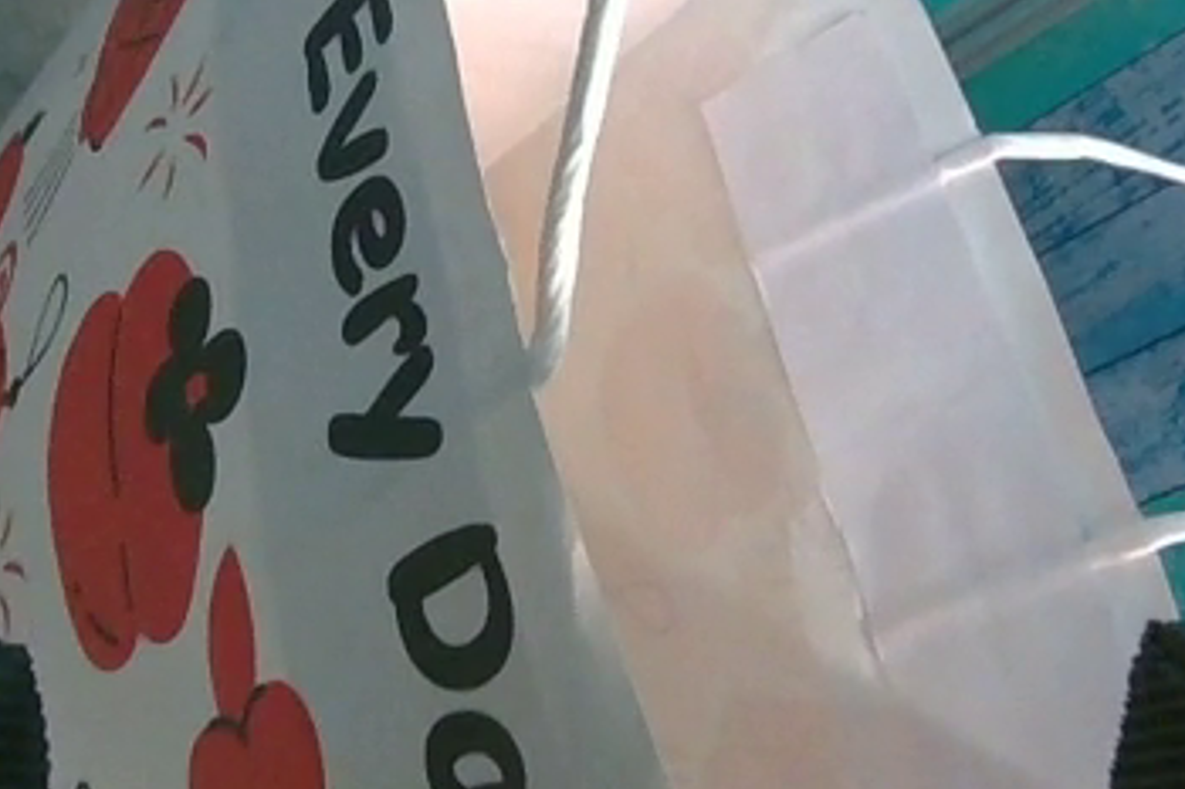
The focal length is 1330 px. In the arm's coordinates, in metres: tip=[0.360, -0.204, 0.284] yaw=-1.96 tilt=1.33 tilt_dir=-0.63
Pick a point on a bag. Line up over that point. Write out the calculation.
Bag: pixel (499, 445)
Where the gripper would land: below the image
Error right in the image ≈ 0.004 m
Error up in the image ≈ 0.032 m
Image right, in the arm's axes = (cos(yaw), sin(yaw)) = (cos(-1.96), sin(-1.96)) = (-0.379, -0.925)
Image up, in the arm's axes = (-sin(yaw), cos(yaw)) = (0.925, -0.379)
Move = error right * image right + error up * image up = 0.004 * (-0.379, -0.925) + 0.032 * (0.925, -0.379) = (0.028, -0.016) m
Goal = tip + move = (0.360, -0.204) + (0.028, -0.016) = (0.388, -0.220) m
Length of the move = sqrt(0.028^2 + (-0.016)^2) = 0.032 m
Lined up before moving (within 0.02 m)? 0.032 >= 0.02, so no
